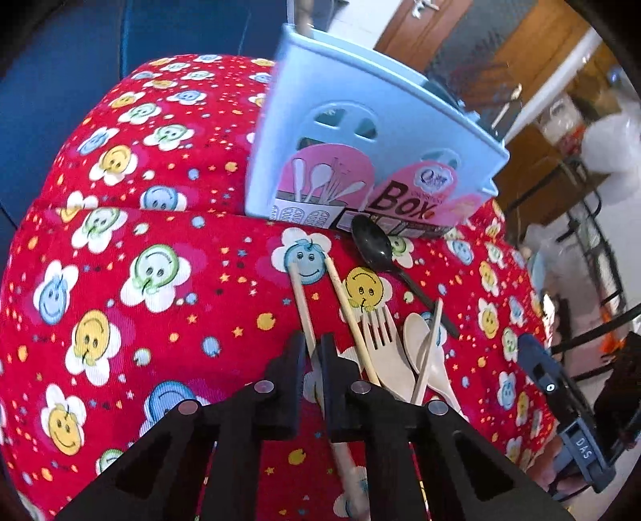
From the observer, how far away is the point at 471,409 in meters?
0.140

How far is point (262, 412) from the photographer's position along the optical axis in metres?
0.069

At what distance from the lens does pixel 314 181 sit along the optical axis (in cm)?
12.4

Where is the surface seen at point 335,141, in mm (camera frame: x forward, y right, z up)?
(104, 9, 62)

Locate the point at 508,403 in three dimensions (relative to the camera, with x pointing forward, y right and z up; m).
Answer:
(0.153, 0.180, -0.119)

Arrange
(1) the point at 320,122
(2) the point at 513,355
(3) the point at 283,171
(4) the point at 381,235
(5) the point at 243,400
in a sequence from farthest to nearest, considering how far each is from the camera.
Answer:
(2) the point at 513,355 → (4) the point at 381,235 → (3) the point at 283,171 → (1) the point at 320,122 → (5) the point at 243,400

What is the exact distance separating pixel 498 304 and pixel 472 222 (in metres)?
0.129

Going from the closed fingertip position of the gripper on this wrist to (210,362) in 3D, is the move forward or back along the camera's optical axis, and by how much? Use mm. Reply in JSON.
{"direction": "back", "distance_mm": 25}

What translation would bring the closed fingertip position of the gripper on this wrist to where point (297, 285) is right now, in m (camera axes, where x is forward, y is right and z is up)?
(0.004, -0.010, 0.029)

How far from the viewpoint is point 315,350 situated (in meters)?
0.122

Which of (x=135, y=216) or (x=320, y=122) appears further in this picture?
(x=135, y=216)

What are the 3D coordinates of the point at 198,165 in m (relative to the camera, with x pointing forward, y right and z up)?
(0.159, -0.088, 0.083)

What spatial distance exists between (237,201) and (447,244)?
0.605ft

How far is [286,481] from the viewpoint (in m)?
0.091

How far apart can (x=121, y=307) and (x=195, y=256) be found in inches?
2.00

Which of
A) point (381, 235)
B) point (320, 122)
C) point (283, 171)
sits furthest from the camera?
point (381, 235)

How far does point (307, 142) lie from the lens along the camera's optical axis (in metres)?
0.104

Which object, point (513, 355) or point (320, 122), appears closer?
point (320, 122)

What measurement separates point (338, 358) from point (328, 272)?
0.060m

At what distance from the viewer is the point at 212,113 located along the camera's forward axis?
0.586 ft

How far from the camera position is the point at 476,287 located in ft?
0.642

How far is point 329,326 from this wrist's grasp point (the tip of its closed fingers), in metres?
0.011

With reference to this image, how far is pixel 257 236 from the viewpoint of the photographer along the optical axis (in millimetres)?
143

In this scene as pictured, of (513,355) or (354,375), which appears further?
(513,355)

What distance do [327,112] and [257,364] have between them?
0.395 ft

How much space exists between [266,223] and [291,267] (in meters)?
0.033

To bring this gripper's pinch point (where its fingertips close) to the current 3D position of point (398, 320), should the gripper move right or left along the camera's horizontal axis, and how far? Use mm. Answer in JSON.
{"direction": "right", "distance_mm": 53}
